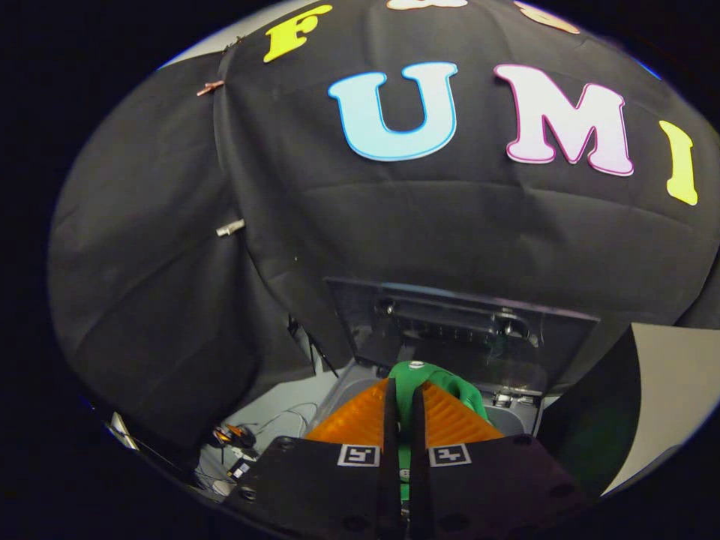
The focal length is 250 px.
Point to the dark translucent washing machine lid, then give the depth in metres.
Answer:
(460, 331), 0.260 metres

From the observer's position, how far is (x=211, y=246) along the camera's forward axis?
780mm

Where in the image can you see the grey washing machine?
(514, 412)

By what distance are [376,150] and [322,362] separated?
124.2cm

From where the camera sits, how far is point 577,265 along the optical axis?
46.5 centimetres

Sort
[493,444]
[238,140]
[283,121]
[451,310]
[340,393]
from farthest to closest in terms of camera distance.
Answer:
[238,140] > [283,121] > [340,393] > [451,310] > [493,444]

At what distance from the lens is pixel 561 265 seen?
488 millimetres

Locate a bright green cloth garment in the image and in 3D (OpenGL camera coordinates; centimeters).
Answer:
(448, 383), at (5.2, -8.1, -13.0)

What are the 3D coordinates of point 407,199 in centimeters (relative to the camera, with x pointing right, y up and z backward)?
(11.4, 20.6, -58.9)

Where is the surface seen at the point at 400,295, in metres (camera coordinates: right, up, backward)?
(0.048, -0.035, -0.290)

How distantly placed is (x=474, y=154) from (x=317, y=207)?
46.5 cm

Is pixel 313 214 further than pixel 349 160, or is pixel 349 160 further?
pixel 313 214

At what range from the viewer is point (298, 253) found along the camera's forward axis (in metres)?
0.86

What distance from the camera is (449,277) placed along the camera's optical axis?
66.2 centimetres

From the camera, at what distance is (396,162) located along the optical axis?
545 millimetres

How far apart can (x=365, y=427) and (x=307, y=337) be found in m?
1.24

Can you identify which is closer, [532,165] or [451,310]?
[451,310]

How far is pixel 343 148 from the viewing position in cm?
57.5

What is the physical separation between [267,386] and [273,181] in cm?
119.5

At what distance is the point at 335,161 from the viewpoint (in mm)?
607
